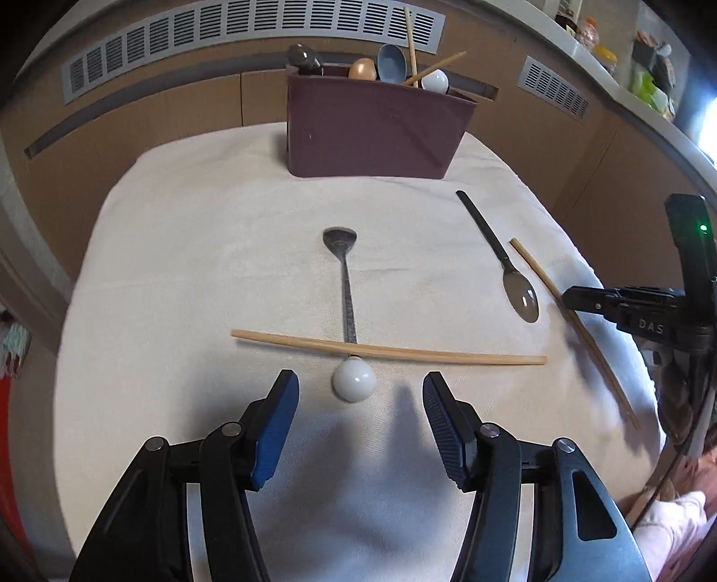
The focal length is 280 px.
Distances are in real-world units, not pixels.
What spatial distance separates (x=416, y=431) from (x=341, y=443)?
3.9 centimetres

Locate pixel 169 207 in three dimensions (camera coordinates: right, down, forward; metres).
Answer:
(-0.176, -0.088, 0.201)

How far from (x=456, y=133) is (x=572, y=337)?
225 millimetres

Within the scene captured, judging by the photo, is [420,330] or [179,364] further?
[420,330]

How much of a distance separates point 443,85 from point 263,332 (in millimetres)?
315

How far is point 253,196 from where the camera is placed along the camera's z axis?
219mm

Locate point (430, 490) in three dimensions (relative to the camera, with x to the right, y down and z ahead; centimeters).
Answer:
(3.6, 9.5, 11.3)

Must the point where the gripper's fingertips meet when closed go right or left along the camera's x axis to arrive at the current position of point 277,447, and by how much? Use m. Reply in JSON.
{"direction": "left", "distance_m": 0.028}

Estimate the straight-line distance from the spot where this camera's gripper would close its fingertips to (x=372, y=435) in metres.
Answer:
0.033

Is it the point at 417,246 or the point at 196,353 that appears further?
the point at 417,246

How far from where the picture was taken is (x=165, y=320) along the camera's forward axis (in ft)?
0.471

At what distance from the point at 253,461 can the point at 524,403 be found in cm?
16.0

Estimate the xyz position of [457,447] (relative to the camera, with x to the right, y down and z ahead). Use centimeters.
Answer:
(2.9, 4.2, 7.0)

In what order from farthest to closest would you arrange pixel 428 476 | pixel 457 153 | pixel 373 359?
pixel 457 153
pixel 373 359
pixel 428 476

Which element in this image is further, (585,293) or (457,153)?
(457,153)

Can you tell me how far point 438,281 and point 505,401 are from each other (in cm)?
9.5

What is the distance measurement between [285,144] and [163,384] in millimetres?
289

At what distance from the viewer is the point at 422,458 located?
0.404 ft

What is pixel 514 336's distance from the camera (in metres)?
0.175

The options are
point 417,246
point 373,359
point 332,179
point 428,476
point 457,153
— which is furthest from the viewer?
point 457,153

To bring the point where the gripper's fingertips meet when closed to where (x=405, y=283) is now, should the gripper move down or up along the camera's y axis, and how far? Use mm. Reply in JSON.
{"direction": "up", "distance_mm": 48}

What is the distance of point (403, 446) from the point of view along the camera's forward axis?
0.413 ft

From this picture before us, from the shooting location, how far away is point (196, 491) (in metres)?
0.094

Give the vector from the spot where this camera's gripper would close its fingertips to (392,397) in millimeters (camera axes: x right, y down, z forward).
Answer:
(18, 16, 10)

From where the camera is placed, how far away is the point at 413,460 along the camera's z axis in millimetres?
122

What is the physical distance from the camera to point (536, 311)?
0.192 m

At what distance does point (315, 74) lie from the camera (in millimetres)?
199
